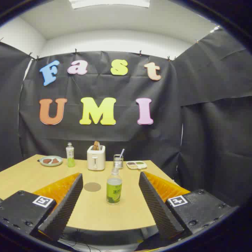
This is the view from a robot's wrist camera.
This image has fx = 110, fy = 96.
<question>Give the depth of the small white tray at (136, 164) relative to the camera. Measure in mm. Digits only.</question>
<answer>820</answer>
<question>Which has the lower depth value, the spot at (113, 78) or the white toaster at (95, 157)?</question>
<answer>white toaster at (95, 157)</answer>
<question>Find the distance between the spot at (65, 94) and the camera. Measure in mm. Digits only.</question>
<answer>958</answer>
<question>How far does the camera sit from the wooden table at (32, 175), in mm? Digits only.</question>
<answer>438</answer>
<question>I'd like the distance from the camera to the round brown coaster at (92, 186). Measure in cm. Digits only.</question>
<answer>49.4</answer>
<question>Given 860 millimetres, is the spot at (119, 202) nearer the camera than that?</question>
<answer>yes</answer>
